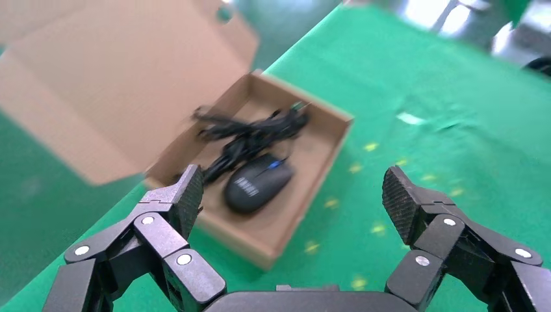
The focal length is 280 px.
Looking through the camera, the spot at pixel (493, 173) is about 39.9 cm away.
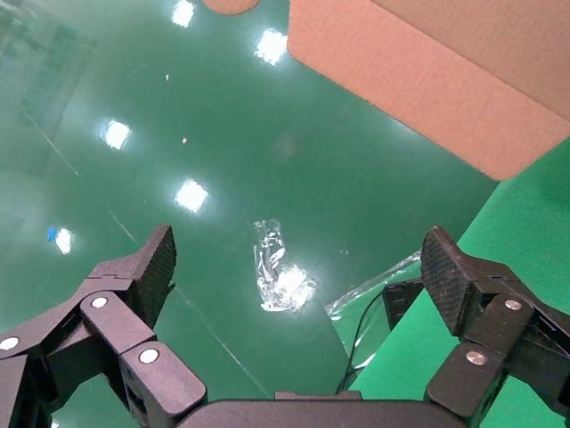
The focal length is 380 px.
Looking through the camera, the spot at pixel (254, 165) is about 43.1 cm away.
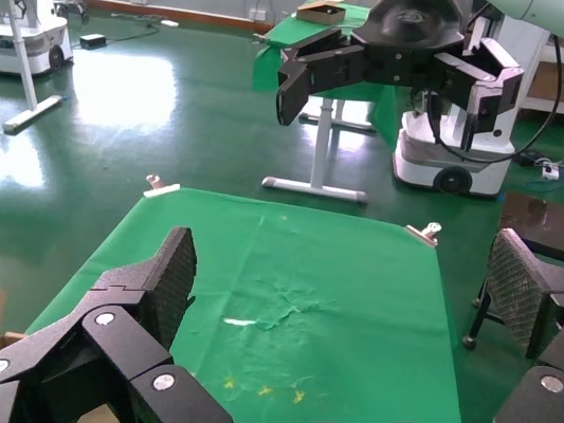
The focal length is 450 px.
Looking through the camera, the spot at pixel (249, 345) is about 62.5 cm away.
